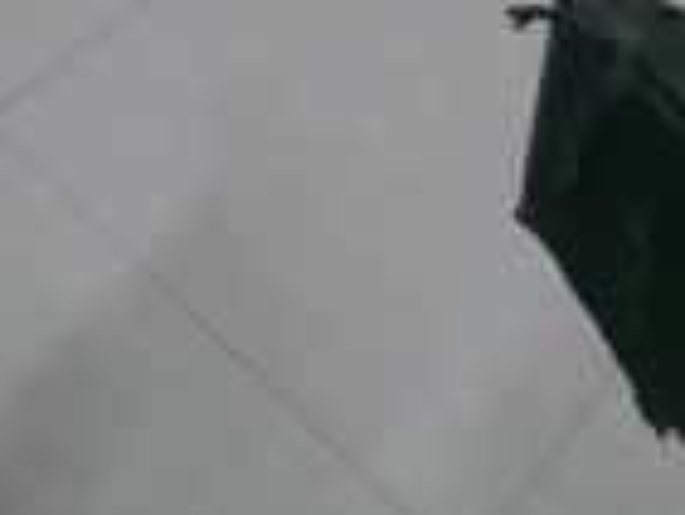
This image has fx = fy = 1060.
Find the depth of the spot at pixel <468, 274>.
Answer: 162 millimeters
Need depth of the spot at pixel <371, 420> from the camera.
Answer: 149 millimeters
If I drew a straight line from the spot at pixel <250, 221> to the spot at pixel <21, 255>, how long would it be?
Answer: 34 millimeters
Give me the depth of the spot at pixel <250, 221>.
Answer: 157 millimeters
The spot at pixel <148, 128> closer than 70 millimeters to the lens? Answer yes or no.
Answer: no
